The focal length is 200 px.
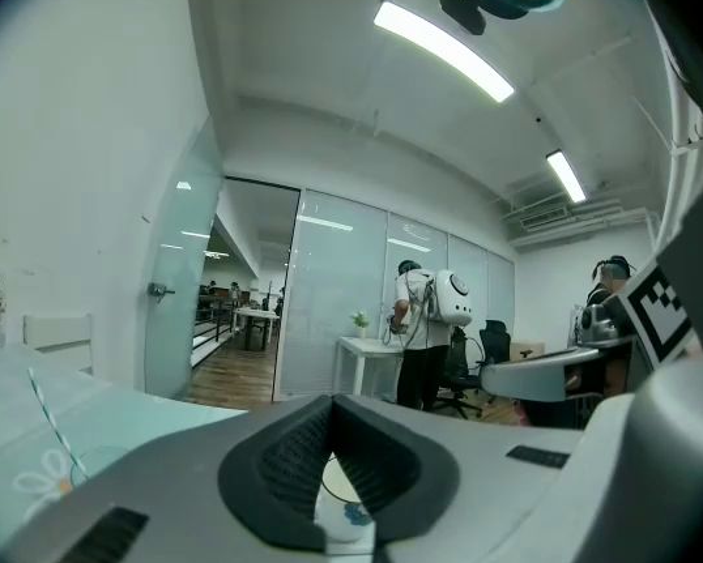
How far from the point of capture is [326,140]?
2.240m

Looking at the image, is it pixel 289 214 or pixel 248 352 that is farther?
pixel 248 352

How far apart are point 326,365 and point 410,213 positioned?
2207 mm

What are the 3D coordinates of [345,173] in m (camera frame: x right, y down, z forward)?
(-0.053, -1.352, 2.303)

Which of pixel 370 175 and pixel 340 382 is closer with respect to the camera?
pixel 340 382

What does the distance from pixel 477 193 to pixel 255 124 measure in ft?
12.678

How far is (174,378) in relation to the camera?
3.694ft

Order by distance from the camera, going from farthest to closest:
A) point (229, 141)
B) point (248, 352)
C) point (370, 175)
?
point (248, 352) → point (370, 175) → point (229, 141)

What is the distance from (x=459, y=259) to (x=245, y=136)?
3.365 metres

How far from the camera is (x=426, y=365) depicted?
1.478 m

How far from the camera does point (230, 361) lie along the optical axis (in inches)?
99.74

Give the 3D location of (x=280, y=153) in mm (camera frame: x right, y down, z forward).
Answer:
(-795, -1515, 2003)

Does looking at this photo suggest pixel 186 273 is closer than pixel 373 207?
Yes

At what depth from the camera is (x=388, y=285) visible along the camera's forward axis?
2.307m

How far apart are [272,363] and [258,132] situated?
3.284 m

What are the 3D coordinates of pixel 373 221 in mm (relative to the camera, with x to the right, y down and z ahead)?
(265, -728, 2350)

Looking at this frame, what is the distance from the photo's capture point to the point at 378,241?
234.0 centimetres

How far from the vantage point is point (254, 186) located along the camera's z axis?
6.865 ft

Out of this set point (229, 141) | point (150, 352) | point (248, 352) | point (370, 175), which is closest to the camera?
point (150, 352)

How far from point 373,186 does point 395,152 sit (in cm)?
81.4

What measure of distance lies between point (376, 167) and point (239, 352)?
3717 mm

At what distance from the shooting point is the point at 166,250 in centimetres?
100.3

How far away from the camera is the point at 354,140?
2.402 meters
